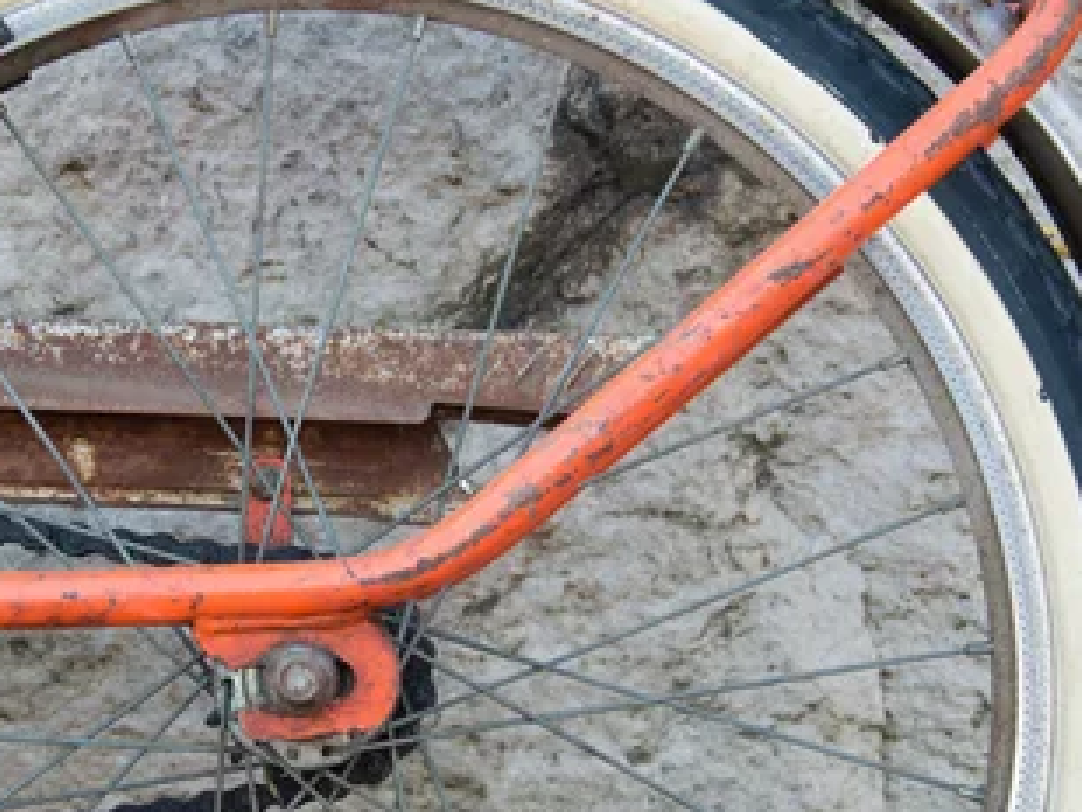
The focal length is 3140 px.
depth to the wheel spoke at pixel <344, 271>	920 mm.
